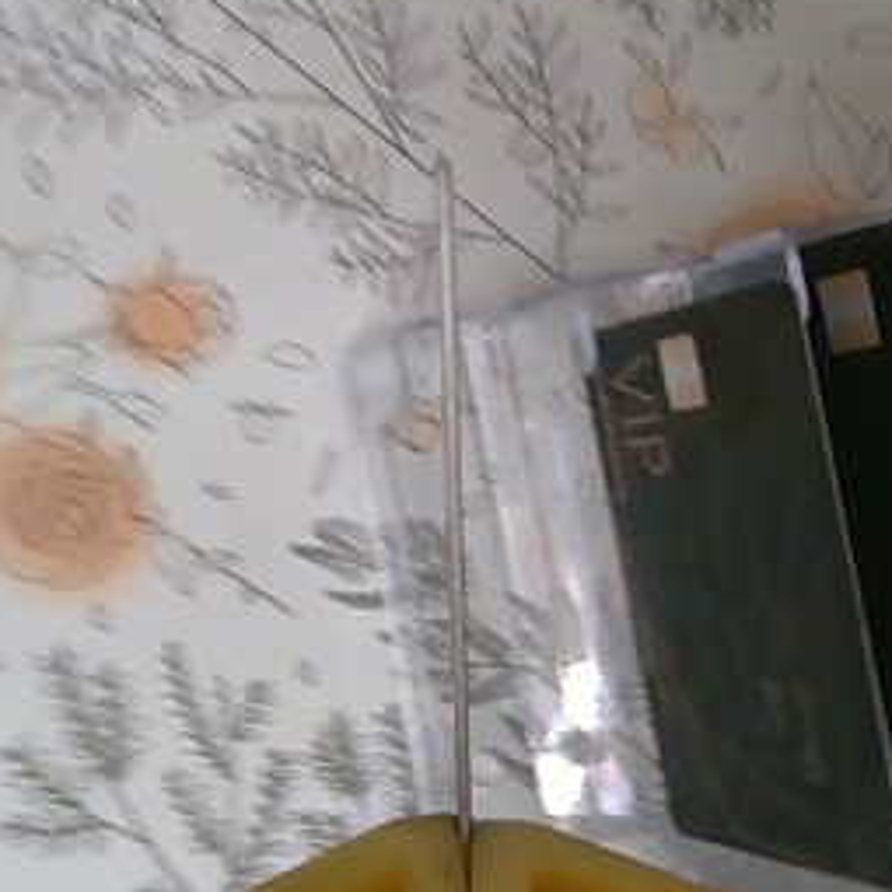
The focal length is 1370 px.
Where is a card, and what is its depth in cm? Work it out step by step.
Position in the image: (708, 418)
Endpoints: (686, 310), (795, 863)
Apparent span = sqrt((795 - 686)**2 + (863 - 310)**2) = 564 px
True span ~ 8.5 cm
Distance from the camera = focal length * true span / apparent span = 1370 * 8.5 / 564 = 20.6 cm
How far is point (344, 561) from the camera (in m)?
0.25
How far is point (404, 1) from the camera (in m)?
0.26
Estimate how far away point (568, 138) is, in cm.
26.1
